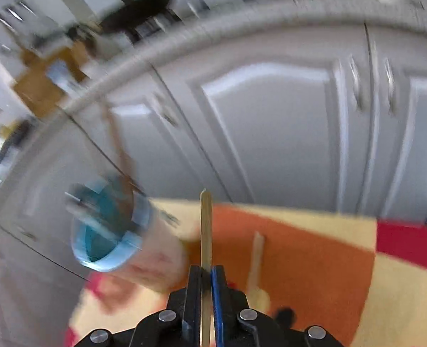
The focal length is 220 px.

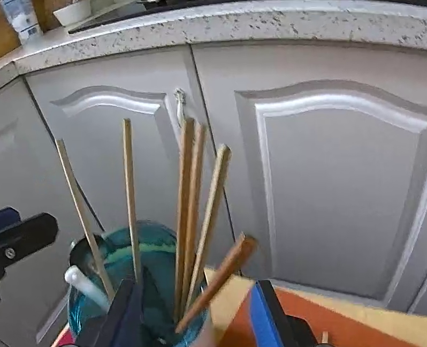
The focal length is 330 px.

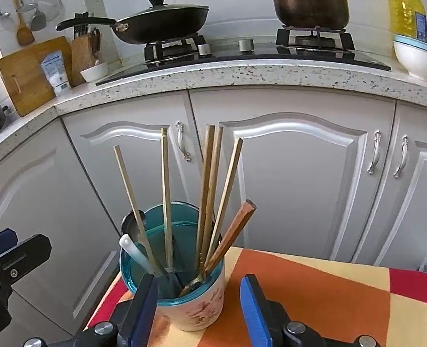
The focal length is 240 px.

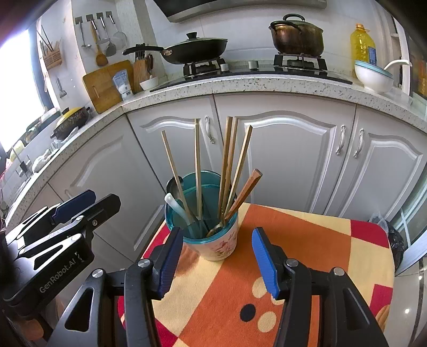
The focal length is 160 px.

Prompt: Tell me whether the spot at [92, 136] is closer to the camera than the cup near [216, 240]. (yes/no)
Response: no

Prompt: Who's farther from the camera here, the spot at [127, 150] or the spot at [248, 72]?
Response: the spot at [127, 150]

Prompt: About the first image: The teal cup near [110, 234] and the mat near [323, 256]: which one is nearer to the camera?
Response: the mat

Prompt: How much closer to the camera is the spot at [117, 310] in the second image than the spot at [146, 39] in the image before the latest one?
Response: 21.9in

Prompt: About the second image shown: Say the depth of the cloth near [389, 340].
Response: roughly 10.7in

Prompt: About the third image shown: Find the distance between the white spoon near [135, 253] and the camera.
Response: roughly 10.2in

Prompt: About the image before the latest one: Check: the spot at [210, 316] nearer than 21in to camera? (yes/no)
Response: yes

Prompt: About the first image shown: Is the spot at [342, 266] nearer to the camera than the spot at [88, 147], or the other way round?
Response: the spot at [342, 266]

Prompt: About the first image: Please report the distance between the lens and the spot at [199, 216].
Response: roughly 14.0in

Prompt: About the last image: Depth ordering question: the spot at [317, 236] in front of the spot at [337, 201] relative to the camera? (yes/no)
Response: yes

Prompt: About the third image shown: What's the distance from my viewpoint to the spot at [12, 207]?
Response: roughly 19.7in

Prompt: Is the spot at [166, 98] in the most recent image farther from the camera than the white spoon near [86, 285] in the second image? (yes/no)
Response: yes

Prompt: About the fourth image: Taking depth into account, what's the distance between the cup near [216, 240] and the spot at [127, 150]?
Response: roughly 26.6in

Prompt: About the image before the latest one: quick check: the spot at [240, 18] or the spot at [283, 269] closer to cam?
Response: the spot at [283, 269]

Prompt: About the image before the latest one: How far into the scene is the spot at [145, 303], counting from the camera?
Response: roughly 3.6in

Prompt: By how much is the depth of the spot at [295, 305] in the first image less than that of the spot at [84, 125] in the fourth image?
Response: 17.0in

